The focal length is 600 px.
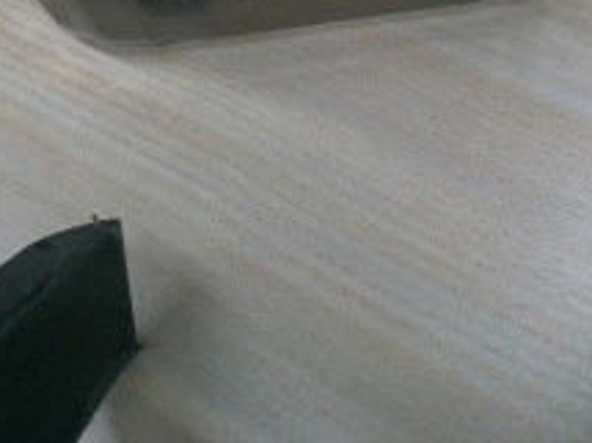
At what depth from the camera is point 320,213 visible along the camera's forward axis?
108mm

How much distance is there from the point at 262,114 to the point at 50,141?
0.041 m

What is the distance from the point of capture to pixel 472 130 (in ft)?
0.367

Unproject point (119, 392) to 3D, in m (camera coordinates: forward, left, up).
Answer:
(0.099, 0.027, -0.027)

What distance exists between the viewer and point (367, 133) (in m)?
0.114

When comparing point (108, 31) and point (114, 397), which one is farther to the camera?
point (108, 31)

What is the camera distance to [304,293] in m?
0.102

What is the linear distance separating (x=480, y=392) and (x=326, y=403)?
0.024 m

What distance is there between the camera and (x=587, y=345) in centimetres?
9.2

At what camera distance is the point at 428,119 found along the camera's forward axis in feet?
0.374

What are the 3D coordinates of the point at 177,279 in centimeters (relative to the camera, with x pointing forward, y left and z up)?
(10.6, 2.0, -1.0)

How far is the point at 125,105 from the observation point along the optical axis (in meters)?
0.123

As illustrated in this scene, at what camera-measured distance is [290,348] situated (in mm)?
98

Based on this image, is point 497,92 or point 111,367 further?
point 497,92

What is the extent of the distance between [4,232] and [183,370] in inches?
1.69

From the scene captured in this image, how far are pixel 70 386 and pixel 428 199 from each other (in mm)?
64

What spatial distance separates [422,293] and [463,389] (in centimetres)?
1.7

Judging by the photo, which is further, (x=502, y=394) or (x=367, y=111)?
(x=367, y=111)

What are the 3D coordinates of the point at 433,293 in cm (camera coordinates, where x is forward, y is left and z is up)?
(9.9, -2.3, -1.2)

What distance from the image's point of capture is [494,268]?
0.327 ft
